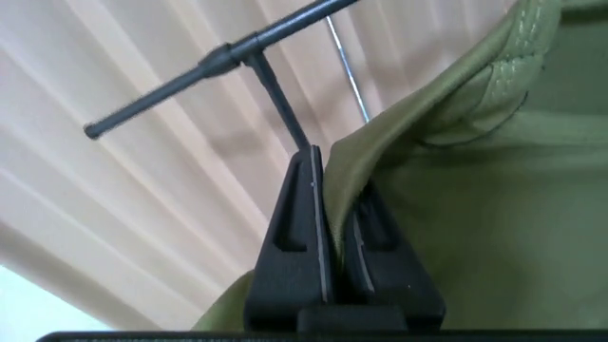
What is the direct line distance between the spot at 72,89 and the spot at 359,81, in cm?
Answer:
roughly 67.7 cm
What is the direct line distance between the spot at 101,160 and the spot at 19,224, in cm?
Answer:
roughly 32.2 cm
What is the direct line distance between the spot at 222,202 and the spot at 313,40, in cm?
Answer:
roughly 55.3 cm
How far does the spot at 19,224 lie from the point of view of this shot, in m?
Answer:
roughly 0.888 m
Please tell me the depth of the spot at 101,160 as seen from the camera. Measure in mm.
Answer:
roughly 856 mm
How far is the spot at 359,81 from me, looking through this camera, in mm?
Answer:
roughly 673 mm
